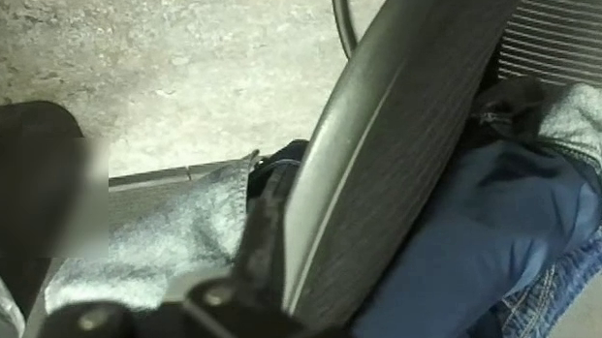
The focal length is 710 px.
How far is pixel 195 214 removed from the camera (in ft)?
1.88

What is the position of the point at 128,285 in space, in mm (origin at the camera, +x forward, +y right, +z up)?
(550, -130, -87)

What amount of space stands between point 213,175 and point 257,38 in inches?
33.25

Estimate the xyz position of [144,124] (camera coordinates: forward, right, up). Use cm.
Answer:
(154.7, -33.5, 9.8)

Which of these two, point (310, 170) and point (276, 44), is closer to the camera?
point (310, 170)

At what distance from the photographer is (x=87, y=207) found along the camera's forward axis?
1706 mm

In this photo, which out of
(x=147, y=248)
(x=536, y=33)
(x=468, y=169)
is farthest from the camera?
(x=536, y=33)

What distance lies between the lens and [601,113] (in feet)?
1.77

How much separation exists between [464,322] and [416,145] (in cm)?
13.4

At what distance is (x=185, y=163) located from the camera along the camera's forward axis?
1.60 m

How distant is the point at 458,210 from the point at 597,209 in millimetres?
133

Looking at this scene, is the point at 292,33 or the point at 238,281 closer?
the point at 238,281

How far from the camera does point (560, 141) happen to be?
53.8 centimetres

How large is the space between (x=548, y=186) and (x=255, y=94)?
3.394 ft

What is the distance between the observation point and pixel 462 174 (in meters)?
0.51

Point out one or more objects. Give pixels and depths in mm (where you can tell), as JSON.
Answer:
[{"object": "denim jacket", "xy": [488, 236], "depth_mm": 459}, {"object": "chair backrest", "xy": [415, 108]}]

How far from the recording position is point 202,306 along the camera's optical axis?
0.11 meters

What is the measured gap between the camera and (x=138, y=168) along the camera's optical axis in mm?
1619
